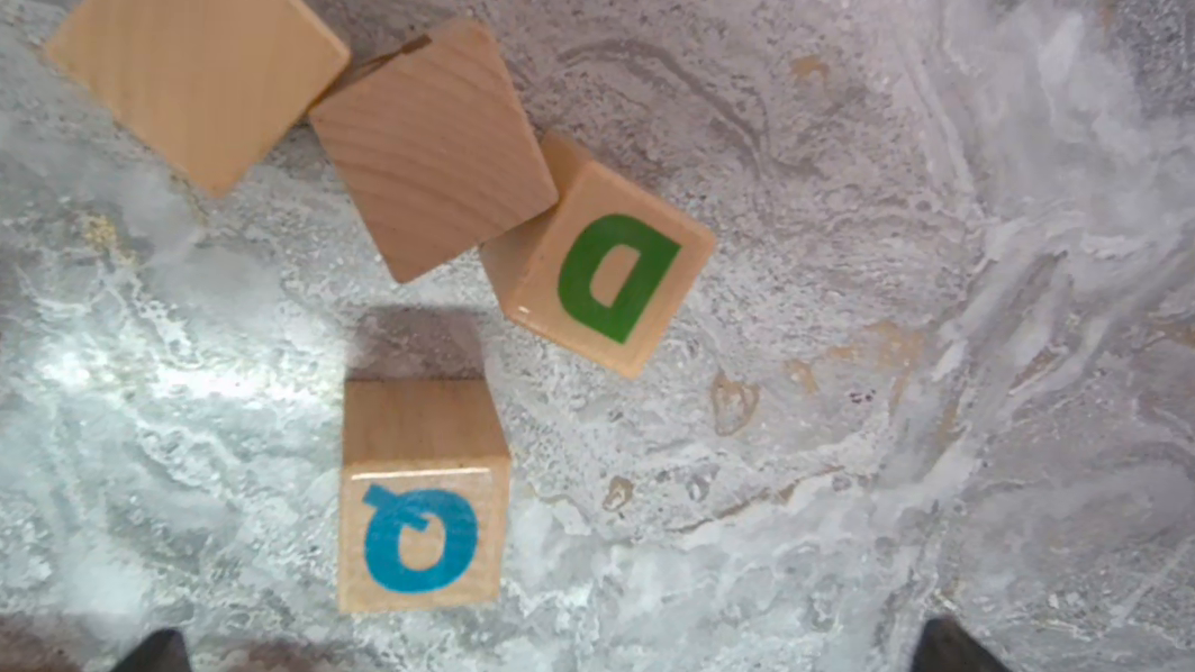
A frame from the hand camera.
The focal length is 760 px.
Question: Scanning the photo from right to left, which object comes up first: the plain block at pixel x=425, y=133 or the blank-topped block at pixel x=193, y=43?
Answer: the plain block

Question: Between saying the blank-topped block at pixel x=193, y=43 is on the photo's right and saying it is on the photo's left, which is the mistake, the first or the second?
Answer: the first

